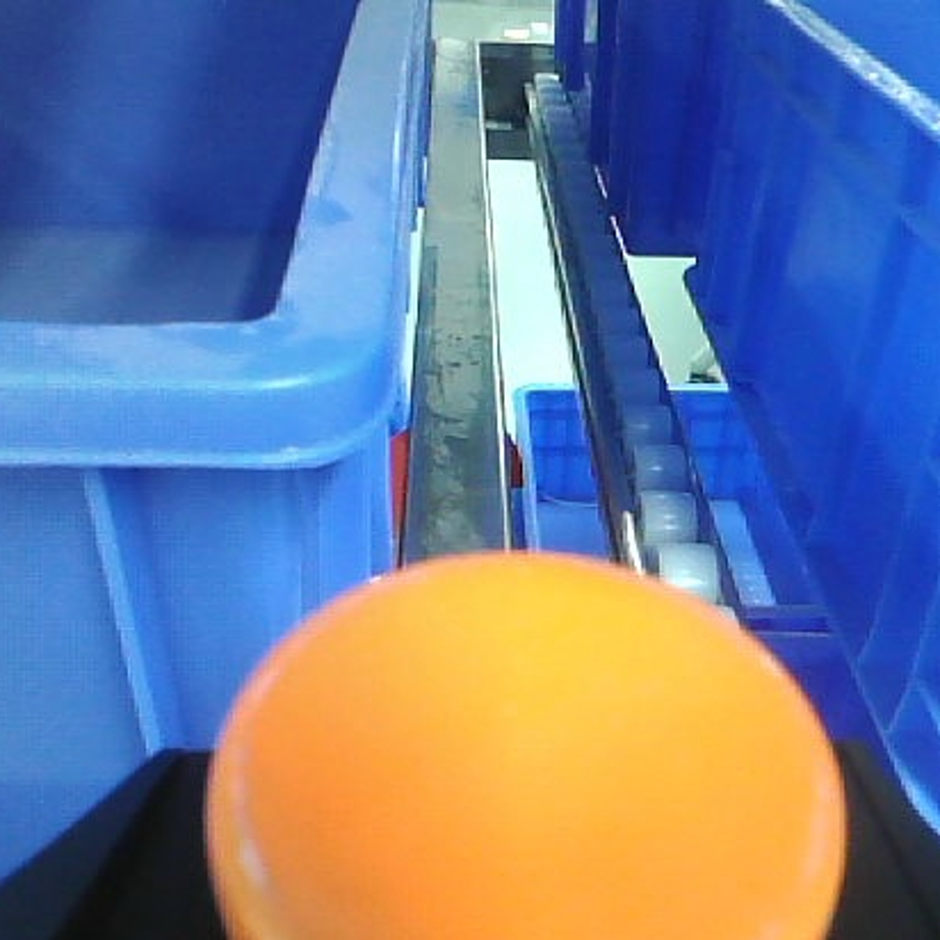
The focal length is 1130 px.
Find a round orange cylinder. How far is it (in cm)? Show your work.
Location: (523, 756)
Edge pixels: (208, 823), (845, 823)
Apparent size = 845 - 208 = 637 px
True size ≈ 4.2 cm
Depth = focal length · true size / apparent size = 1130 · 4.2 / 637 = 7.5 cm
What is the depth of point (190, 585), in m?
0.181
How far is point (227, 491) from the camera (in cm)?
17.4
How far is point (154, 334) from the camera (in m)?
0.158
